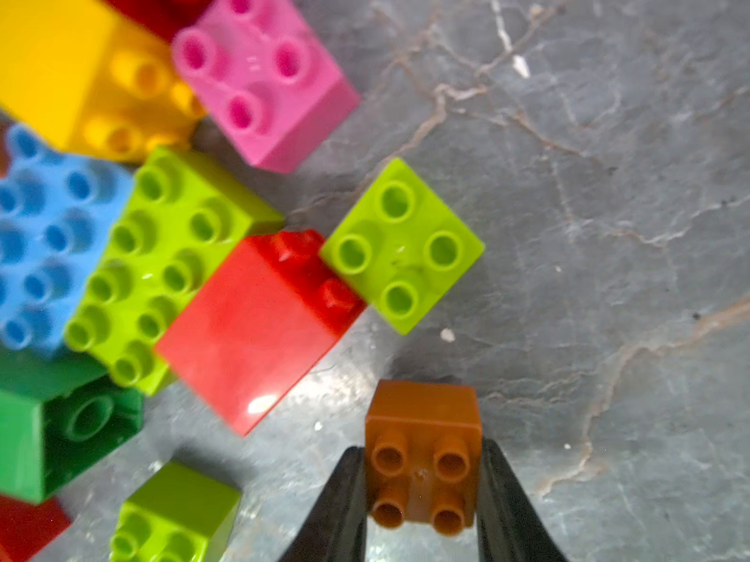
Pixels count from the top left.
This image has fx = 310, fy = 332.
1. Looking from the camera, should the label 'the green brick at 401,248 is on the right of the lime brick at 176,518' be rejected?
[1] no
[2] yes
1
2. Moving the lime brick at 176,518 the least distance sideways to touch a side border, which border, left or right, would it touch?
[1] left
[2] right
1
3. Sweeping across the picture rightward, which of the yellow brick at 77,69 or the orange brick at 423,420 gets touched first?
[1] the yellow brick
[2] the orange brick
1
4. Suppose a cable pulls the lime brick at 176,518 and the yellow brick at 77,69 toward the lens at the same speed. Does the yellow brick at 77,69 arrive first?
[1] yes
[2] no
1
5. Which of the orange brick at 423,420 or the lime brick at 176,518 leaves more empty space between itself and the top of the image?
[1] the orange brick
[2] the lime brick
2
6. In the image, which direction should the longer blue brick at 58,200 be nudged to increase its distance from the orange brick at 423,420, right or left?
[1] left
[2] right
1
